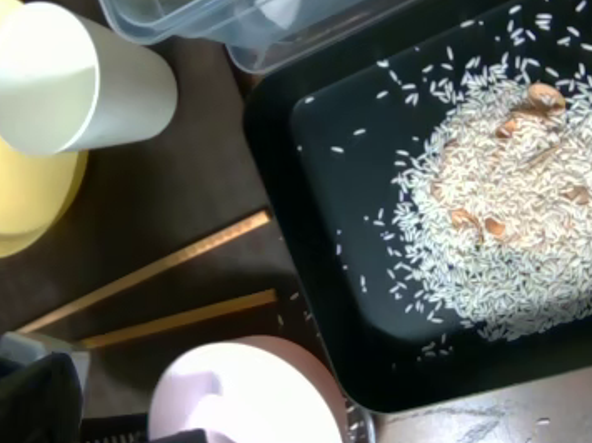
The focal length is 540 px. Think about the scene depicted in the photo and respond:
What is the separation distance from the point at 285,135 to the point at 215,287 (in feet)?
0.354

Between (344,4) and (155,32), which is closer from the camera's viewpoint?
(155,32)

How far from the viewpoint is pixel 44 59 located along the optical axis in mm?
298

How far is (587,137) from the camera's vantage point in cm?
25.5

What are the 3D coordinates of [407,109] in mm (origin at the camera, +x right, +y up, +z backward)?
(61, 61, -290)

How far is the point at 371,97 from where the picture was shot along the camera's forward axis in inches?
11.69

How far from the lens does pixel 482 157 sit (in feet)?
0.907

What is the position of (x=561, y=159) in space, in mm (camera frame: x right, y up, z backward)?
(134, 31, -261)

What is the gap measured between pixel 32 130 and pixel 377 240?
0.194 meters

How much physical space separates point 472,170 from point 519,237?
0.139 feet

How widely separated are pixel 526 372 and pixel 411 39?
181mm

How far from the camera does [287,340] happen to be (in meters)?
0.336

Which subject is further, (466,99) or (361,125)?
(361,125)

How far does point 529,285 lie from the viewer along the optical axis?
27.6 cm

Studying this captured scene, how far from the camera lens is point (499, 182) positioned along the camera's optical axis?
0.901 ft

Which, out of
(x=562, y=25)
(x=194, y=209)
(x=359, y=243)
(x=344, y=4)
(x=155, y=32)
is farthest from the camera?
(x=194, y=209)

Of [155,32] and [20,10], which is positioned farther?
[20,10]

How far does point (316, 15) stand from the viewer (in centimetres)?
29.2

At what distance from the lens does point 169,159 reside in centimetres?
35.3

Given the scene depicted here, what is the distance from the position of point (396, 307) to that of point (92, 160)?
0.225 m

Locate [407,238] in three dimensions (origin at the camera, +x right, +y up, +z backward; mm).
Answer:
(63, -10, -299)

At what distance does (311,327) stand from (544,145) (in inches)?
6.60

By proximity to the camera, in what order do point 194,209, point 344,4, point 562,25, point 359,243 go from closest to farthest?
1. point 562,25
2. point 344,4
3. point 359,243
4. point 194,209
